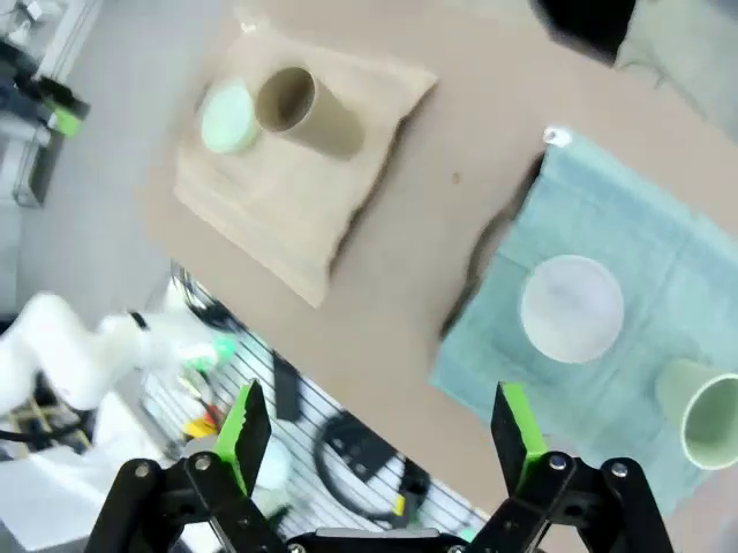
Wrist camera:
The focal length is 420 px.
Prompt: Does the grey-blue bowl at (x=572, y=308) or the point at (x=70, y=47) sit farther from the camera?
Response: The point at (x=70, y=47)

Prompt: How far does the point at (x=281, y=110) lie from the point of view of this shot?
Response: About 47.8 centimeters

Prompt: distance from camera to the point at (x=405, y=293)?
Response: About 55.4 centimeters

Prompt: Estimate depth: the point at (x=700, y=445).
Response: About 28.9 centimeters

Prompt: What's the distance from my viewpoint to the point at (x=615, y=190)?
Response: About 42.1 centimeters

Prompt: Give the 3D distance separating the grey-blue bowl at (x=572, y=308) and the point at (x=700, y=445).
Response: About 21.8 centimeters

